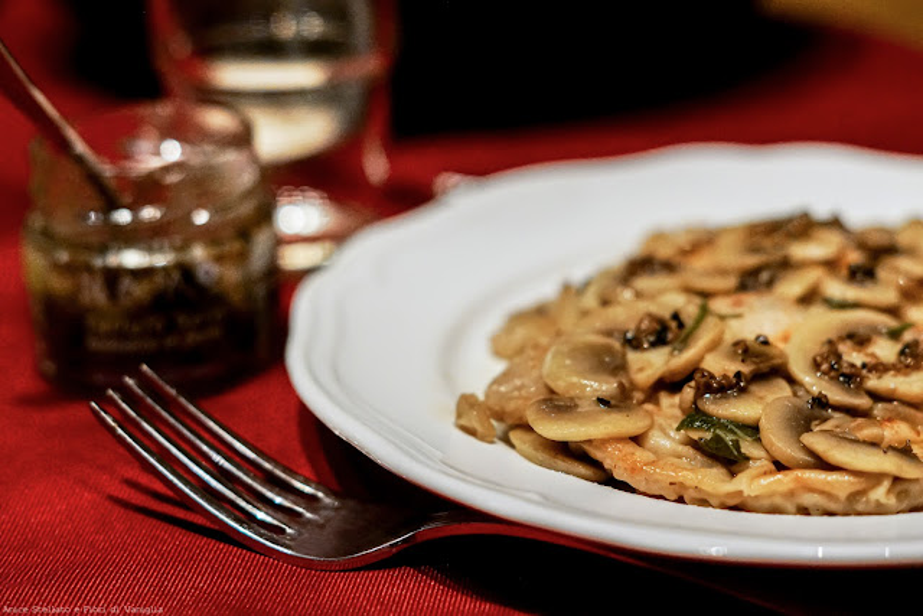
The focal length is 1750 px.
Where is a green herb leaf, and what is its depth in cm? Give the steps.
Position in the image: (720, 434)
Edge pixels: (682, 420), (754, 439)
Apparent size = √((754 − 682)² + (439 − 420)²) = 74 px
True size ≈ 1.6 cm
Distance from the camera = focal length × true size ÷ apparent size = 1750 × 1.6 ÷ 74 = 37.8 cm
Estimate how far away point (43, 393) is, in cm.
44.6
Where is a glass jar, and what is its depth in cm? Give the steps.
Position in the image: (153, 251)
Edge pixels: (116, 381), (179, 101)
Apparent size = √((179 − 116)² + (381 − 101)²) = 287 px
True size ≈ 7.2 cm
Distance from the camera = focal length × true size ÷ apparent size = 1750 × 7.2 ÷ 287 = 43.9 cm
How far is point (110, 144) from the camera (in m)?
0.476
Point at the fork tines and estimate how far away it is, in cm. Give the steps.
Position in the image: (208, 460)
Edge pixels: (107, 391), (318, 518)
Apparent size = √((318 − 107)² + (518 − 391)²) = 246 px
True size ≈ 5.4 cm
Distance from the camera = focal length × true size ÷ apparent size = 1750 × 5.4 ÷ 246 = 38.4 cm
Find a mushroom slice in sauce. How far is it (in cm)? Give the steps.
Position in the image: (586, 419)
Edge pixels: (525, 416), (652, 421)
Apparent size = √((652 − 525)² + (421 − 416)²) = 127 px
True size ≈ 2.7 cm
Distance from the camera = focal length × true size ÷ apparent size = 1750 × 2.7 ÷ 127 = 37.2 cm
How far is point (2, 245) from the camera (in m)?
0.542
